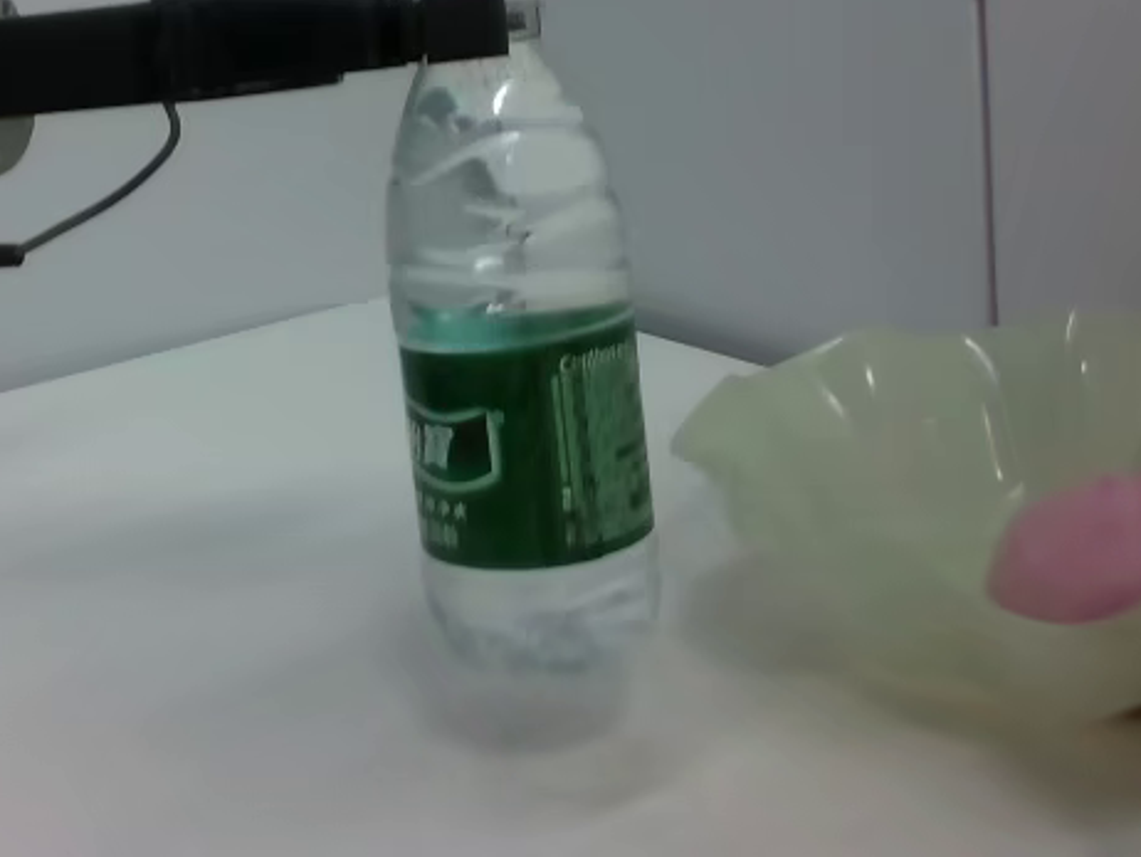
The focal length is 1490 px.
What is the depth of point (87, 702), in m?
0.46
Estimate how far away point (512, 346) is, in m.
0.35
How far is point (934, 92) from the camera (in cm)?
58.4
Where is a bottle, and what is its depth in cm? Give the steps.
Position in the image: (507, 240)
Endpoints: (400, 344), (631, 320)
Apparent size = sqrt((631 - 400)^2 + (344 - 320)^2) = 232 px
Physical size: about 5.7 cm
Distance from the camera = focal length * physical size / apparent size = 1490 * 5.7 / 232 = 36.6 cm
